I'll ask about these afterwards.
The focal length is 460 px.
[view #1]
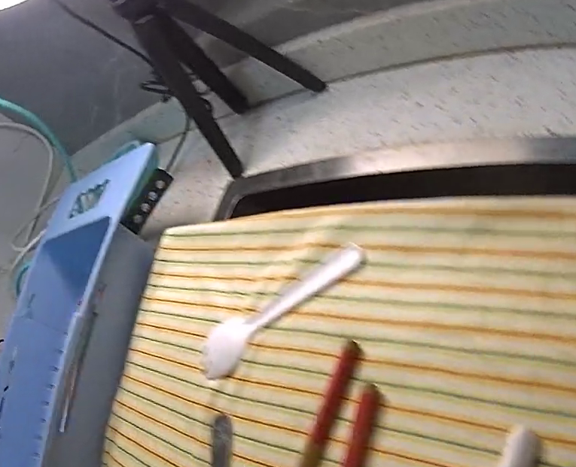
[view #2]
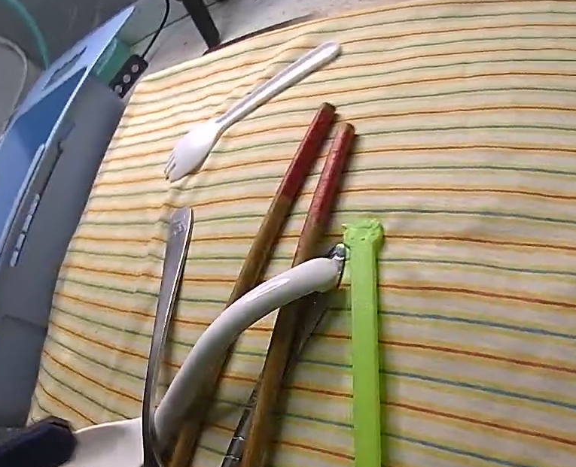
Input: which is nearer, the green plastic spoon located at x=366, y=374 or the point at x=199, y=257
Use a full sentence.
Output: In this photo, of the green plastic spoon located at x=366, y=374 and the point at x=199, y=257, the one closer to the camera is the green plastic spoon located at x=366, y=374.
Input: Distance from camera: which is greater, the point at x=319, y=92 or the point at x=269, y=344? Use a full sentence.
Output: Between the point at x=319, y=92 and the point at x=269, y=344, the more distant from the lens is the point at x=319, y=92.
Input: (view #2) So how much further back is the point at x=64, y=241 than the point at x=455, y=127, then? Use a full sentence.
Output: With the point at x=455, y=127 set to zero depth, the point at x=64, y=241 sits at 13 cm.
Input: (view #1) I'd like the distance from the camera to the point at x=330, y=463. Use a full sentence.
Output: From the lens, the point at x=330, y=463 is about 18 cm away.
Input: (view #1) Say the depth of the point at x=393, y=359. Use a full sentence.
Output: The distance from the camera to the point at x=393, y=359 comes out to 18 cm.
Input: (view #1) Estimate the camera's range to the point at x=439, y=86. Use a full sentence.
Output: The camera is separated from the point at x=439, y=86 by 31 cm.
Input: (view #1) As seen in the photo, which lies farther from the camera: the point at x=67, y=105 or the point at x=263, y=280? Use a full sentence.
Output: Of the point at x=67, y=105 and the point at x=263, y=280, the one sitting further away is the point at x=67, y=105.
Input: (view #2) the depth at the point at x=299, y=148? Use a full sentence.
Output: The point at x=299, y=148 sits 19 cm from the camera.
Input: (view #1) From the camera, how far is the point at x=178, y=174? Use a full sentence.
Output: The distance from the camera to the point at x=178, y=174 is 48 cm.
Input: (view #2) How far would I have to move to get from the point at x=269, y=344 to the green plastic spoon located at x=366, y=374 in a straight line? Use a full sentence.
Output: As the crow flies, the point at x=269, y=344 to the green plastic spoon located at x=366, y=374 is 4 cm.
